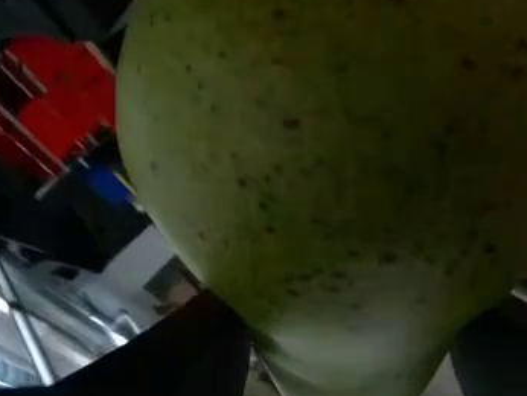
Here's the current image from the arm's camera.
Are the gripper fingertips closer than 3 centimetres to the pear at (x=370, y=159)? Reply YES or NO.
NO
